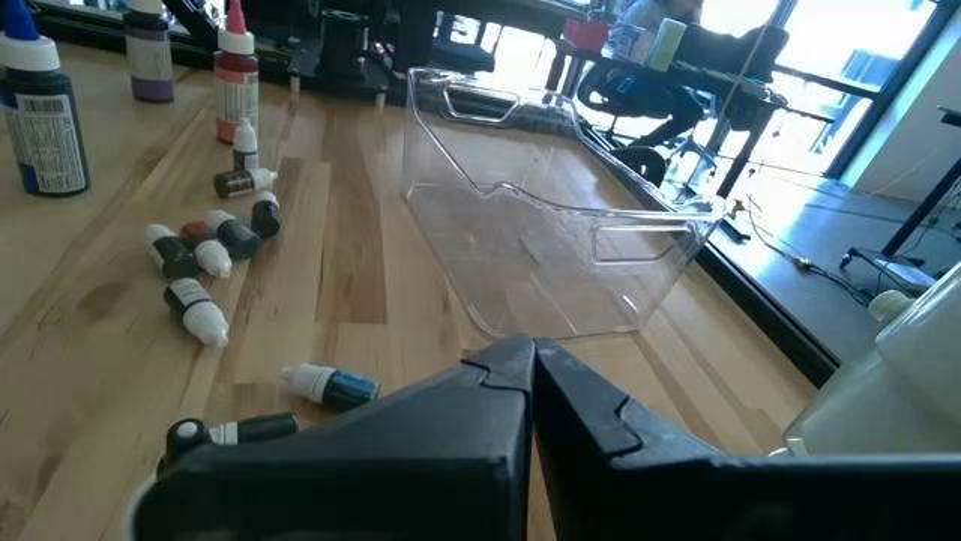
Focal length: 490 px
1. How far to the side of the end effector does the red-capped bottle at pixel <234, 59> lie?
23.0 cm to the left
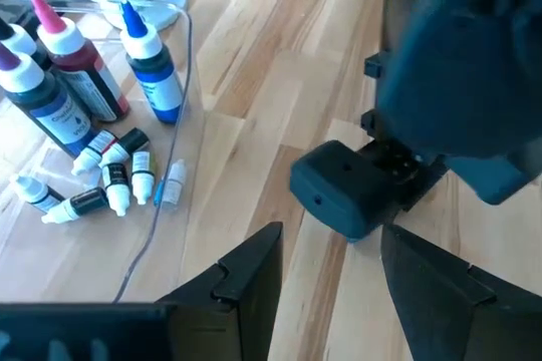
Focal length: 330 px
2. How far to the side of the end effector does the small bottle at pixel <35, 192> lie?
22.9 cm to the left
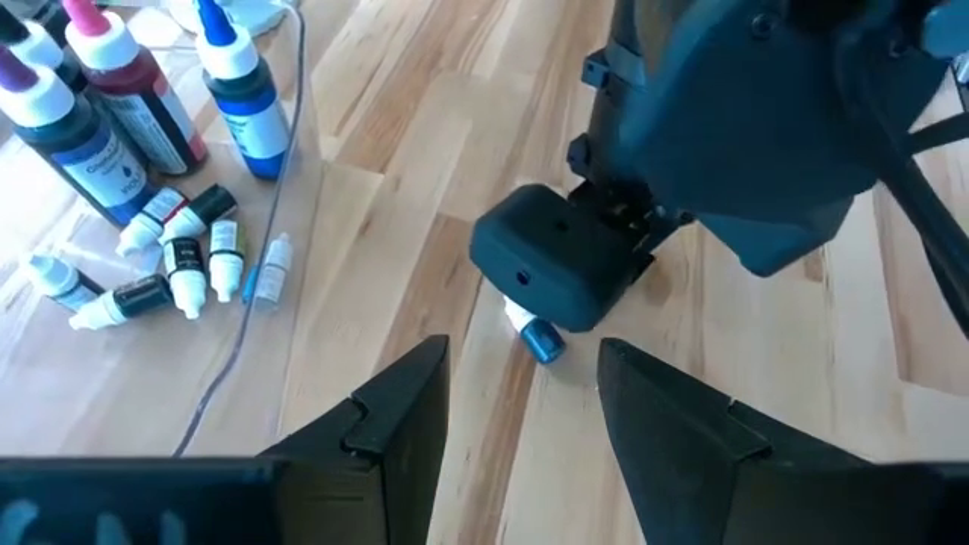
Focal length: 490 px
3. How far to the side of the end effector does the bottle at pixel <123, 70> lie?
20.4 cm to the left
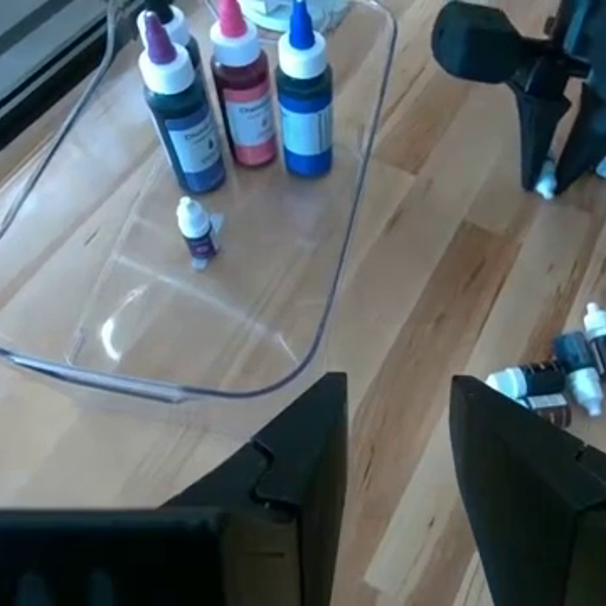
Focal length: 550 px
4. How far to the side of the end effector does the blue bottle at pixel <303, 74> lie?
4.2 cm to the left
